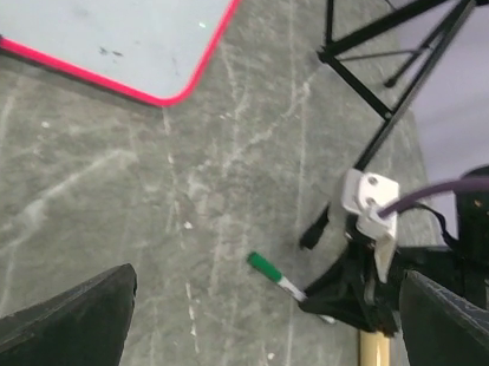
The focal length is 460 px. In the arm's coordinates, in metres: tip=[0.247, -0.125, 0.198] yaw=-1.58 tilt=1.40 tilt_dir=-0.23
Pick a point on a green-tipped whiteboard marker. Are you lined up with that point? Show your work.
Green-tipped whiteboard marker: at (256, 261)
Where the gripper would land, going straight down: (14, 336)
Offset right in the picture ≈ 0.188 m
Offset up in the picture ≈ 0.095 m
Picture right, in the arm's axes = (cos(yaw), sin(yaw)) = (cos(-1.58), sin(-1.58)) = (-0.009, -1.000)
Picture up, in the arm's axes = (-sin(yaw), cos(yaw)) = (1.000, -0.009)
Move = offset right · picture right + offset up · picture up = 0.188 · (-0.009, -1.000) + 0.095 · (1.000, -0.009) = (0.093, -0.189) m
New position = tip + move = (0.247, -0.125) + (0.093, -0.189) = (0.340, -0.314) m
Length of the move = √(0.093² + (-0.189)²) = 0.211 m
Lined up (within 0.02 m)? 0.211 ≥ 0.02, so no
